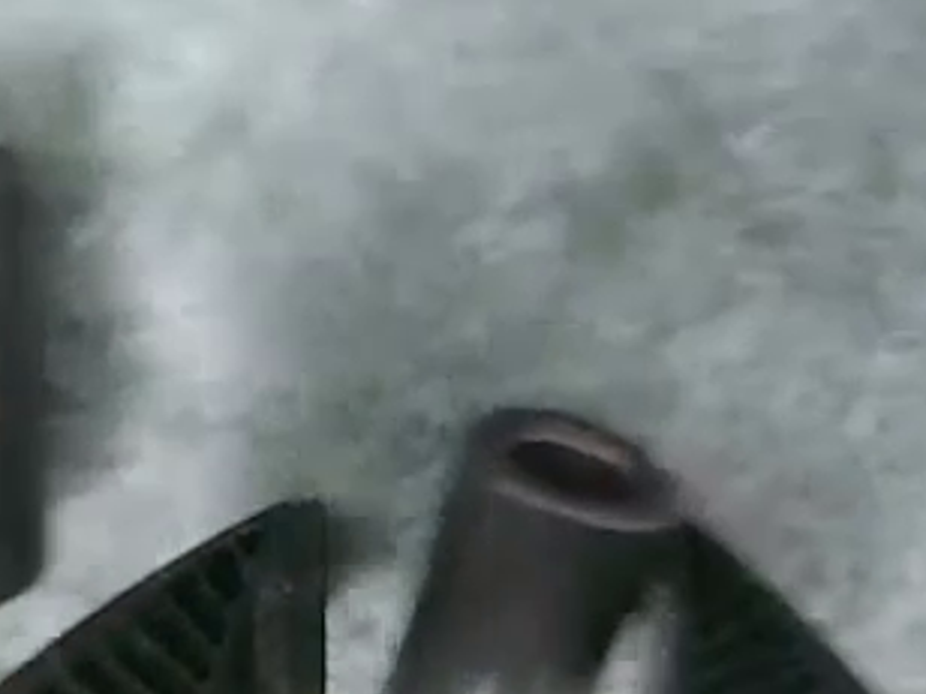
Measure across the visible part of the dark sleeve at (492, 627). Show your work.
Actual size ≈ 1.6 cm
Endpoints: (419, 601), (603, 667)
Size in pixels = √((603 - 419)² + (667 - 601)²) = 195 px
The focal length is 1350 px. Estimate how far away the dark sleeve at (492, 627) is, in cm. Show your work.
Distance = focal length × actual size / size in pixels = 1350 × 1.6 / 195 = 11.1 cm
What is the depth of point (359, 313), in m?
0.114
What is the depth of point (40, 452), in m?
0.110
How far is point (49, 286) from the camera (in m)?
0.113
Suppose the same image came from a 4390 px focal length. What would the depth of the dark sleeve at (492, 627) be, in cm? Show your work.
Distance = focal length × actual size / size in pixels = 4390 × 1.6 / 195 = 36.0 cm
